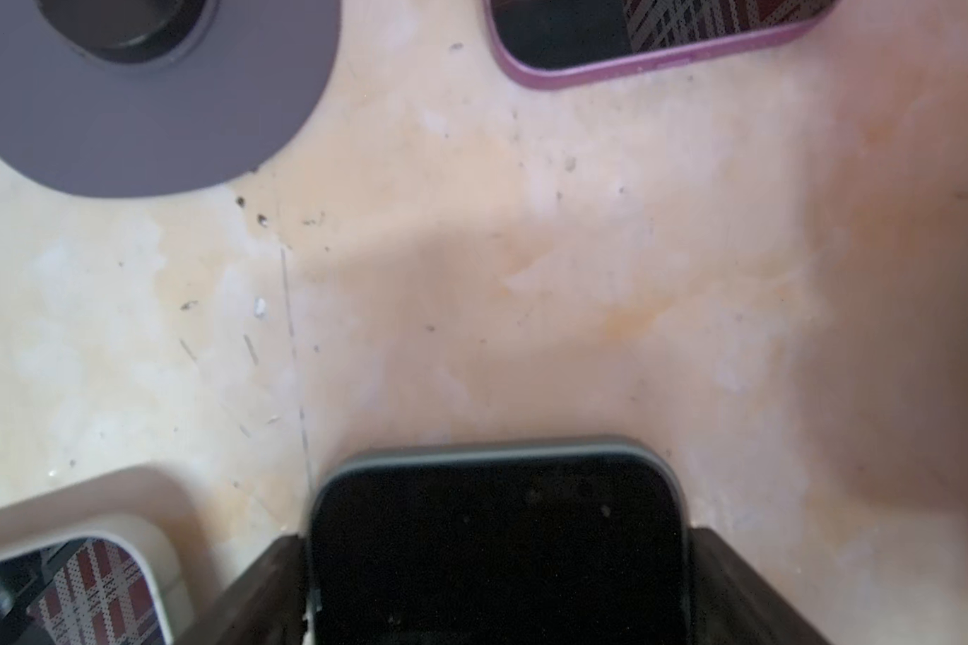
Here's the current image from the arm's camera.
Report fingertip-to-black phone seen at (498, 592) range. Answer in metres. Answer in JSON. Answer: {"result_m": 0.004}
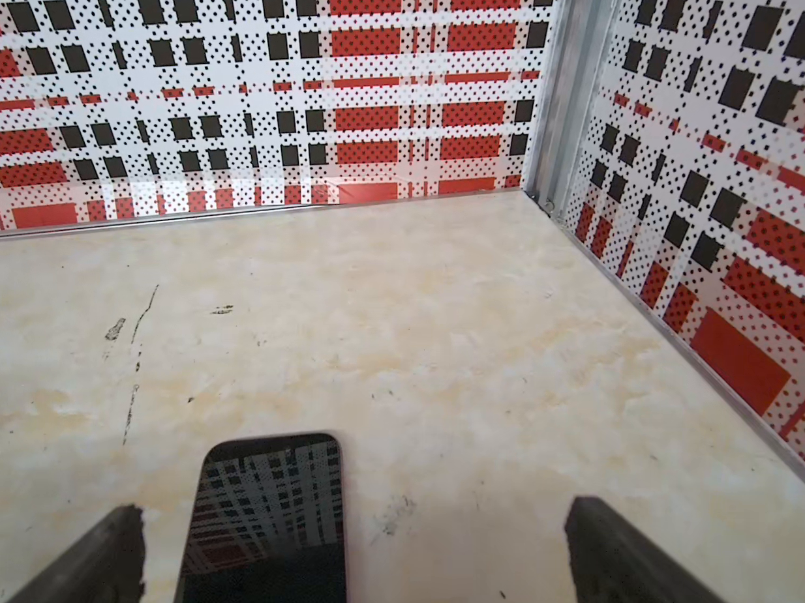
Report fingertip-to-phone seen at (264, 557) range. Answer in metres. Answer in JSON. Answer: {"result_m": 0.123}
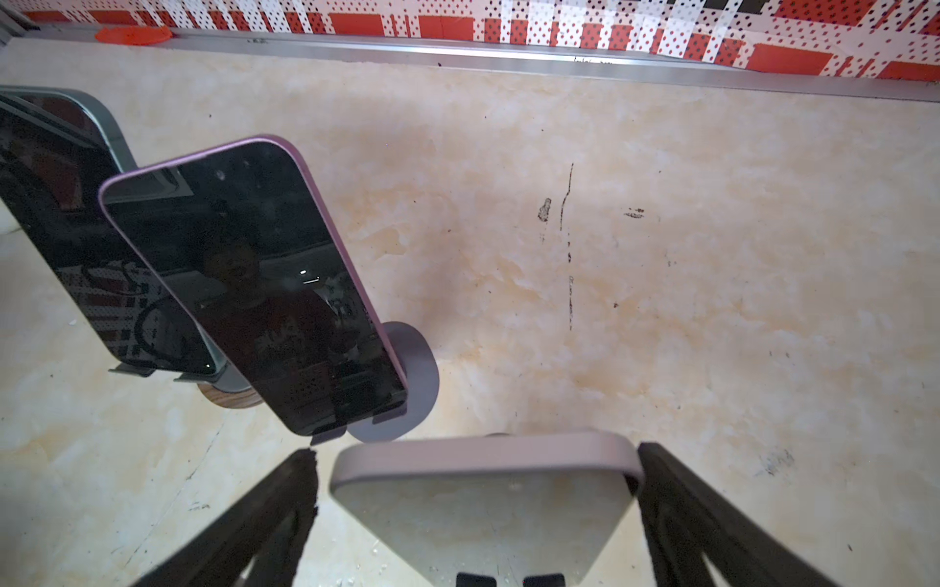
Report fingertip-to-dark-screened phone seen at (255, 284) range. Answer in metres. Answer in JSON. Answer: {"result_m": 0.118}
